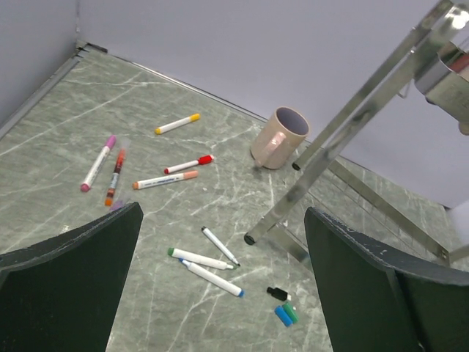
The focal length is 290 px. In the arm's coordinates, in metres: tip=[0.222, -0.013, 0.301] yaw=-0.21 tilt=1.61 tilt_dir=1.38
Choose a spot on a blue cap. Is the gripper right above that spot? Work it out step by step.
Blue cap: at (279, 311)
Going straight down, the gripper lands at: (126, 336)
Offset right in the picture ≈ 0.219 m
Offset up in the picture ≈ 0.057 m
Picture right, in the arm's axes = (cos(yaw), sin(yaw)) = (cos(-0.21), sin(-0.21)) = (0.978, -0.208)
Picture up, in the arm's axes = (-sin(yaw), cos(yaw)) = (0.208, 0.978)
Move = offset right · picture right + offset up · picture up = 0.219 · (0.978, -0.208) + 0.057 · (0.208, 0.978) = (0.226, 0.010) m
Goal = tip + move = (0.222, -0.013) + (0.226, 0.010) = (0.448, -0.003) m
Distance to move = √(0.226² + 0.010²) = 0.226 m
Lined up (within 0.02 m)? 0.226 ≥ 0.02, so no
